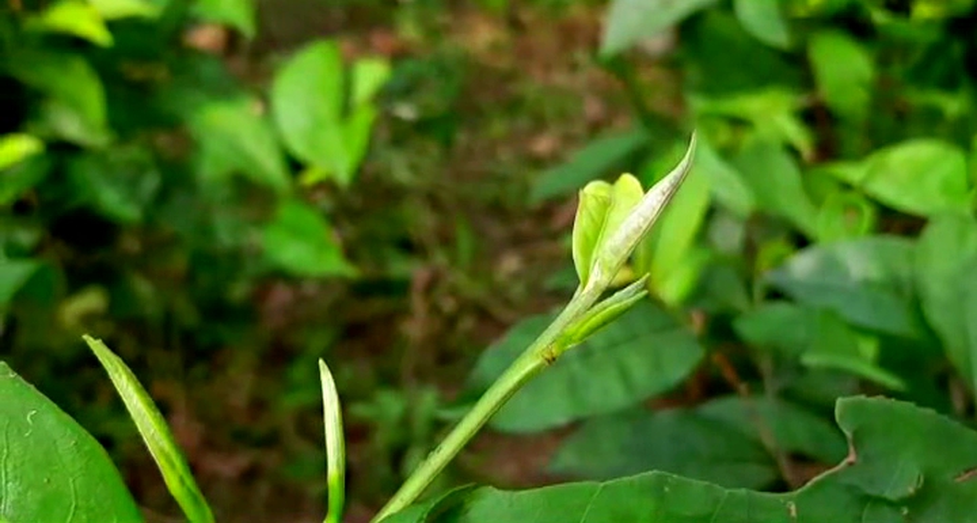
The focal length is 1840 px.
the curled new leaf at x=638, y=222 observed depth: 260 mm
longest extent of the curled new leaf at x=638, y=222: 25 mm
